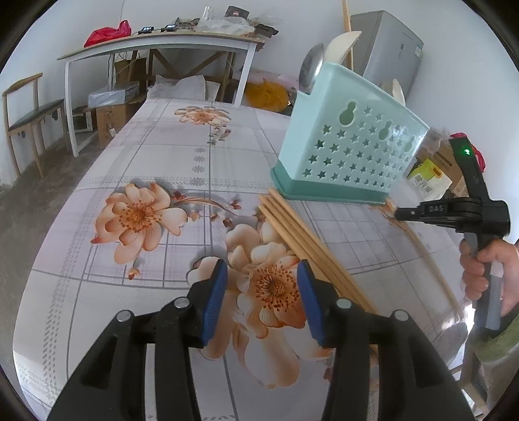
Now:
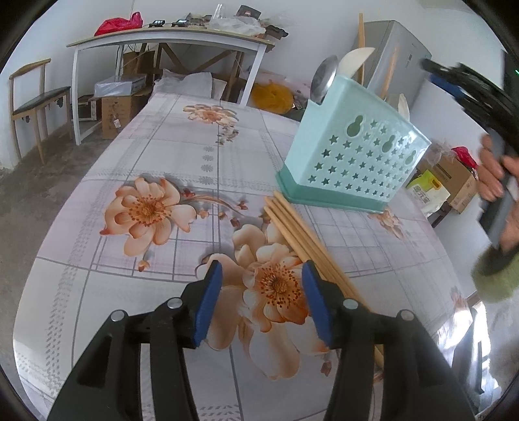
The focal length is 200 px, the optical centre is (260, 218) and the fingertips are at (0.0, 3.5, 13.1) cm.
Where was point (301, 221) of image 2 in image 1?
[298, 217]
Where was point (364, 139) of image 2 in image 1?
[359, 127]
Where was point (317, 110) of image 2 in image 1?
[306, 101]
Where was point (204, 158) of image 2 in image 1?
[195, 160]
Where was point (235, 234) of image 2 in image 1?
[228, 235]
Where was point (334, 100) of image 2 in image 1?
[323, 88]
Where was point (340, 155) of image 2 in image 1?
[335, 146]
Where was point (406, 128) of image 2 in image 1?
[402, 113]
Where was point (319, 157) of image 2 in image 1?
[312, 149]
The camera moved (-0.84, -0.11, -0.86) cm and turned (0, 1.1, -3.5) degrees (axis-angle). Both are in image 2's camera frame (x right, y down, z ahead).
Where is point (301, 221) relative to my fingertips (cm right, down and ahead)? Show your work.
Same point in image 1: (298, 217)
Lens distortion: small
With the camera's turn undone = (298, 217) rotated by (0, -1.1, 3.5) degrees = (294, 219)
Disparity in x = 294 − 301 = -7 px, too small to triangulate
Depth by eye ≈ 18.5 cm
Right of the camera = (x − centre x) × depth ÷ focal length = (301 − 260) × 18.5 ÷ 200 = 3.8 cm
Down from the camera = (y − centre y) × depth ÷ focal length = (221 − 218) × 18.5 ÷ 200 = 0.3 cm
From the fingertips = (right, down, depth) − fingertips = (3.8, 0.3, 18.5) − (0.0, 3.5, 13.1) = (3.8, -3.2, 5.4) cm
Between the fingers? no
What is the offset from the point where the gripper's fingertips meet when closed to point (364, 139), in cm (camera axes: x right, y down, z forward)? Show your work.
Same point in image 1: (359, 127)
Lens distortion: too large to triangulate
Depth by eye ≈ 17.1 cm
Right of the camera ≈ 10.5 cm
Down from the camera ≈ -8.0 cm
From the fingertips = (right, down, depth) − fingertips = (10.5, -8.0, 17.1) − (0.0, 3.5, 13.1) = (10.5, -11.5, 4.0) cm
Between the fingers? no
